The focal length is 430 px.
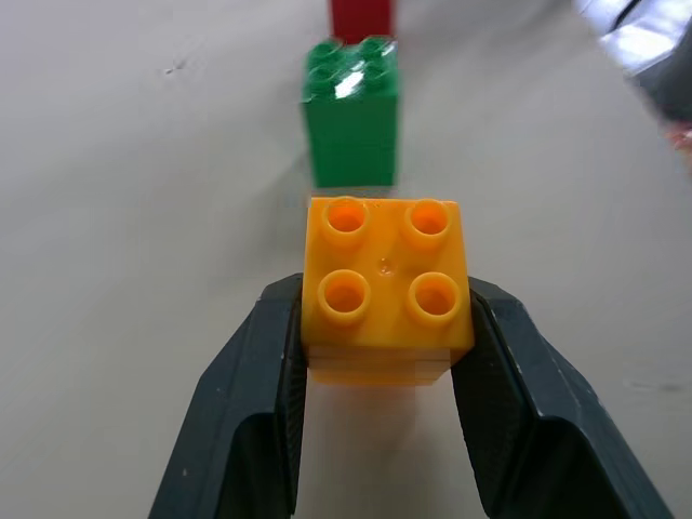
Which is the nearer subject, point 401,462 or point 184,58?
point 401,462

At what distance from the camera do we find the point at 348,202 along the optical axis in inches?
3.47

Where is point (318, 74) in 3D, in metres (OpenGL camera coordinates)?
(-0.010, 0.065, -0.147)

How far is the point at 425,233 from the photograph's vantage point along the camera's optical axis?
0.09 metres

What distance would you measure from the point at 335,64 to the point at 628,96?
0.13 metres

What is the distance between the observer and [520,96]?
192mm

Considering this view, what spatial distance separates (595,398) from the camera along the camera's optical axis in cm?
6.3

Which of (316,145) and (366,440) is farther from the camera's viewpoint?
(316,145)

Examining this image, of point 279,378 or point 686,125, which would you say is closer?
point 279,378

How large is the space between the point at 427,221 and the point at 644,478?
0.180ft

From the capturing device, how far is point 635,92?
188 mm

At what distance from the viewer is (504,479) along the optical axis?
67 mm

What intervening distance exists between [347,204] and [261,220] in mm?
81

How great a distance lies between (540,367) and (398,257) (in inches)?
1.28

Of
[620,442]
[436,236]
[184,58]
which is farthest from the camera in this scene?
[184,58]

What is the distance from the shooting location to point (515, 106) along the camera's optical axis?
18.7 centimetres

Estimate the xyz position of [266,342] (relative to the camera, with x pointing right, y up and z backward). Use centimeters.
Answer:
(-1.3, -1.3, -7.0)

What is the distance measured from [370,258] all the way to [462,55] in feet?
0.58

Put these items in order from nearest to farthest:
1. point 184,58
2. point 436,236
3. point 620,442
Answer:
point 620,442, point 436,236, point 184,58

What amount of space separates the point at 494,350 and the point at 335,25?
0.20 meters

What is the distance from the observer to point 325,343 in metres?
0.08

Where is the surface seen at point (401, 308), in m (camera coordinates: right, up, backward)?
(0.010, -0.009, -0.080)

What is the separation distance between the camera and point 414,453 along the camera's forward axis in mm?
92
